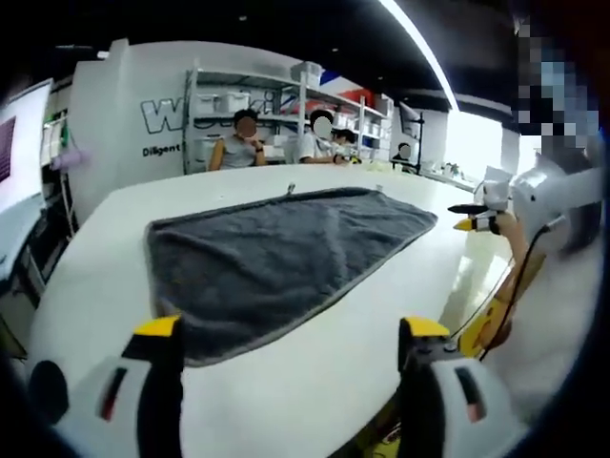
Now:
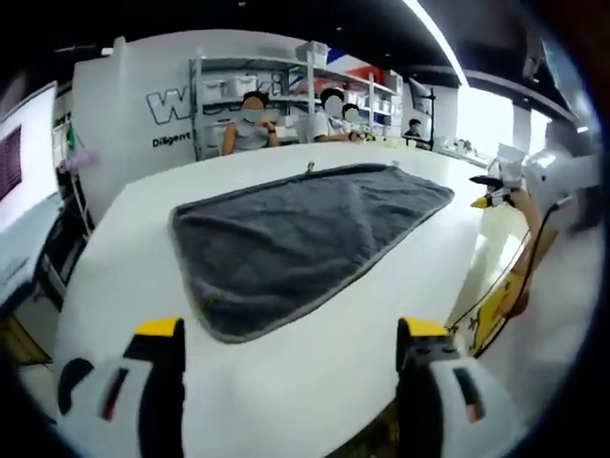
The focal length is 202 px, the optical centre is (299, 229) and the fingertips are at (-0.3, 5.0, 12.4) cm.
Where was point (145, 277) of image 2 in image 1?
[116, 290]
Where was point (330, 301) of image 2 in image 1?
[293, 332]
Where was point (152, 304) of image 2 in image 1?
[119, 318]
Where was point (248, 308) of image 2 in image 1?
[208, 333]
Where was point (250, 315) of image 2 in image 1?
[211, 339]
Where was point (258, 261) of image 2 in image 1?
[225, 285]
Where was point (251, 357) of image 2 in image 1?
[213, 380]
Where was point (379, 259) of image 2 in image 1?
[352, 288]
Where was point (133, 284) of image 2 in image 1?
[105, 296]
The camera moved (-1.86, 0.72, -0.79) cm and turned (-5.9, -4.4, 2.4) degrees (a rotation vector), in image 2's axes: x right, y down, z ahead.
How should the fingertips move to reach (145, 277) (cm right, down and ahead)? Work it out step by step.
Same point in image 1: (116, 290)
Lens distortion: too large to triangulate
Depth by eye: about 21.0 cm
Right of the camera: about -21.0 cm
Down from the camera: about 6.5 cm
Offset = (right, down, depth) - fingertips = (-21.0, 6.5, 21.0) - (-0.3, 5.0, 12.4) = (-20.7, 1.5, 8.6) cm
If I closed now, would that point be between the fingertips? no
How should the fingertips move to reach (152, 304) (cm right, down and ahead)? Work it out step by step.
Same point in image 1: (119, 318)
Lens distortion: too large to triangulate
Depth by eye: about 17.3 cm
Right of the camera: about -16.9 cm
Down from the camera: about 8.6 cm
Offset = (right, down, depth) - fingertips = (-16.9, 8.6, 17.3) - (-0.3, 5.0, 12.4) = (-16.6, 3.6, 4.9) cm
If I closed now, would that point be between the fingertips? no
